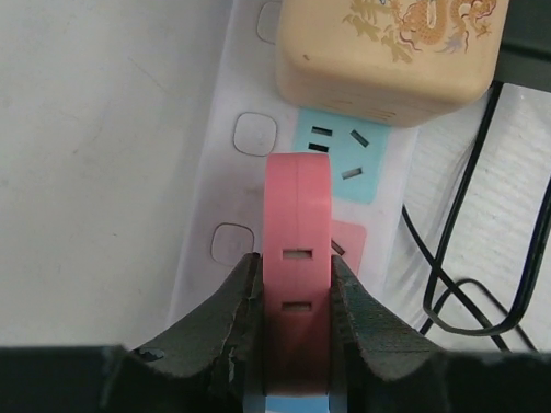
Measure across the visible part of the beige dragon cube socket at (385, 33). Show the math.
Real size ≈ 6.5 cm
Edges: (278, 33), (501, 33)
Size in the image = 501 - 278 = 223 px
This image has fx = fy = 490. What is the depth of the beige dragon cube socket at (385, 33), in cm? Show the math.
Depth = focal length * real size / size in the image = 490 * 6.5 / 223 = 14.3 cm
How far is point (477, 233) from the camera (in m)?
0.216
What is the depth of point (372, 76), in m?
0.141
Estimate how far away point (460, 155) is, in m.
0.219
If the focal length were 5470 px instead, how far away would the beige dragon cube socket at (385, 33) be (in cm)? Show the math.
Depth = focal length * real size / size in the image = 5470 * 6.5 / 223 = 159.4 cm
